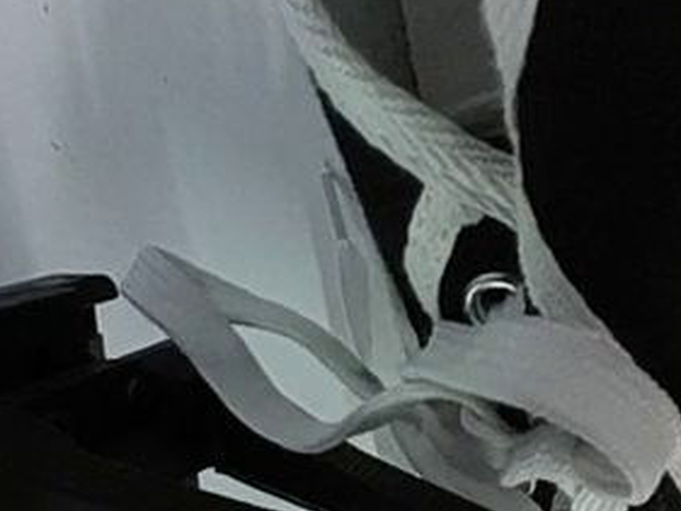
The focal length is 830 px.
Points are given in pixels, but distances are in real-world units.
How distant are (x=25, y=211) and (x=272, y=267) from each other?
0.217 metres

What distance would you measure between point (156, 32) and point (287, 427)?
0.167m

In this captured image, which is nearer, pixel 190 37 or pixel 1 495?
pixel 1 495

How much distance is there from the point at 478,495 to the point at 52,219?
1.017 ft

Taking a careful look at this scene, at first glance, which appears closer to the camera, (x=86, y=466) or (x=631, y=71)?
(x=631, y=71)

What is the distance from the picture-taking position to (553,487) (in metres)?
0.127

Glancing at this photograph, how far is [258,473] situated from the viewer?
0.448 feet

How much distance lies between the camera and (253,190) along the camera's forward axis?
240 mm

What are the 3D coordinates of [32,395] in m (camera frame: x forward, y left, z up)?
(0.125, 0.049, -0.022)

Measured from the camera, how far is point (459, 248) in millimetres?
100

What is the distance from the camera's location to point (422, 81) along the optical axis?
127 millimetres

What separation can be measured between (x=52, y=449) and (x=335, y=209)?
118mm

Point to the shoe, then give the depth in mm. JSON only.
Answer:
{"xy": [677, 44], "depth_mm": 69}

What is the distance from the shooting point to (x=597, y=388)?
8.1cm

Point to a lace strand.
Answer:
(531, 379)

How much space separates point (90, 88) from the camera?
0.303 metres

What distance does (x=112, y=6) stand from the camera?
271 millimetres

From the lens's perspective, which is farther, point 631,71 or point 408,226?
point 408,226

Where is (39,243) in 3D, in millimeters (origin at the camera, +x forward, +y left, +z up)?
(403, 152, 6)
